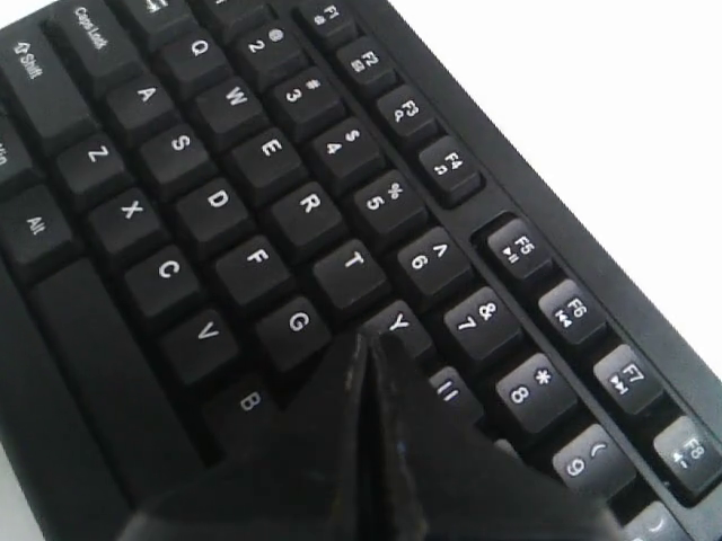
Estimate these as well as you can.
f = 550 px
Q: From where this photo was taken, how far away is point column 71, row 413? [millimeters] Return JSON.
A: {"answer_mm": 125}
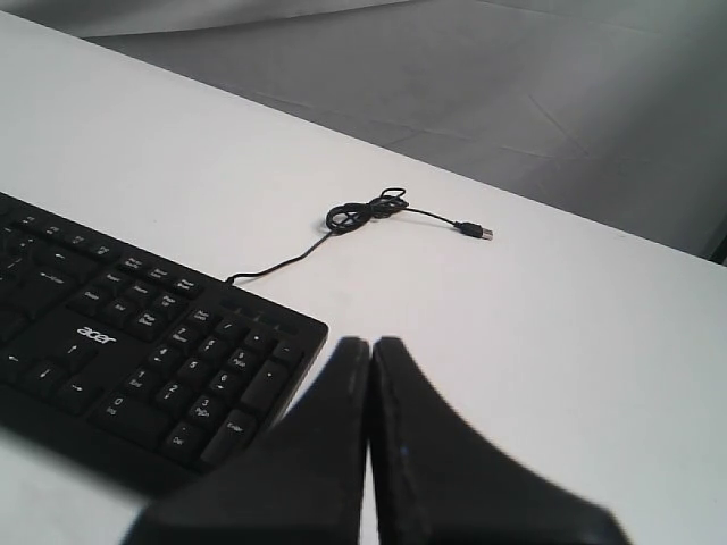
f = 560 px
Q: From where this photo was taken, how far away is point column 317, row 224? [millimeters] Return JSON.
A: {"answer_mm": 504}
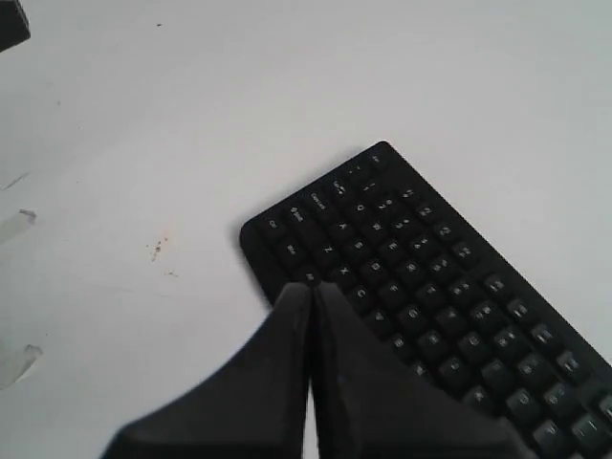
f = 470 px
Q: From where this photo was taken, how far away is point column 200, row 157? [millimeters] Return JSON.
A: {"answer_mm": 393}
